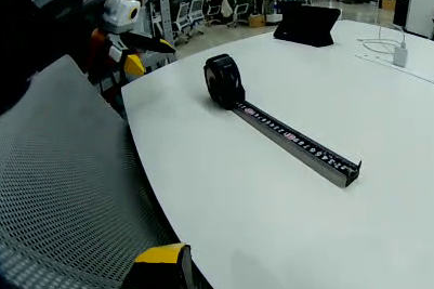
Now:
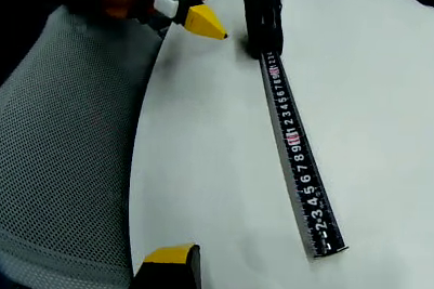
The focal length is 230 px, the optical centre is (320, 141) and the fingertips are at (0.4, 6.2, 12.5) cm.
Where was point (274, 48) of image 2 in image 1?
[240, 99]
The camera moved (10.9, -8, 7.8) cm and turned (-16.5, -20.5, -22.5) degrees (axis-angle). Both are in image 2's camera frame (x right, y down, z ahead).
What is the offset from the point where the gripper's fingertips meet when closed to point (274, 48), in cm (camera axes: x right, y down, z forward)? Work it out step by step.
Match in image 1: (240, 99)
Lens distortion: small
With the camera's turn undone = (240, 99) rotated by (16.5, 20.5, 22.5) degrees = (357, 15)
Parallax in x = 357 - 274 = 83 px
Pixels from centre = 357 - 320 = 37 px
Depth = (focal length × move right - pixels from centre × move ahead) / parallax = (230 × 10.9 - 37 × 7.8) / 83 = (2507 - 288.6) / 83 = 2218.4 / 83 = 26.7 cm
Right of the camera ≈ -5.8 cm
Down from the camera ≈ -11.7 cm
Offset = (right, down, depth) - fingertips = (-5.8, -11.7, 26.7) - (0.4, 6.2, 12.5) = (-6.2, -17.9, 14.2) cm
Between the fingers? no
